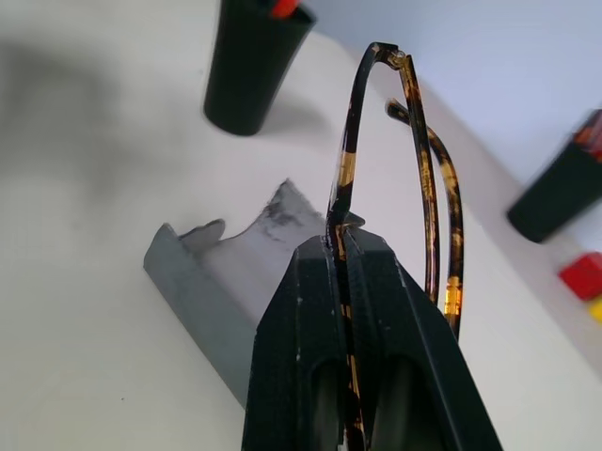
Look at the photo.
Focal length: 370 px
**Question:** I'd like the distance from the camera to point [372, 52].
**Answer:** About 4.4 inches

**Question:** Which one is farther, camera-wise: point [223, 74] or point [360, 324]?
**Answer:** Point [223, 74]

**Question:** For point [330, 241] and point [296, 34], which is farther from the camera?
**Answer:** Point [296, 34]

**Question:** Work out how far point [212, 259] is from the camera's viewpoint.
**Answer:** About 9.2 inches

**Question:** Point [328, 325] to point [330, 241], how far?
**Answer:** About 1.1 inches

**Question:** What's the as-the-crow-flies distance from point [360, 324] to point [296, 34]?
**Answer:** About 10.9 inches

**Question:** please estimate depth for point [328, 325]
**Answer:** About 2.4 inches

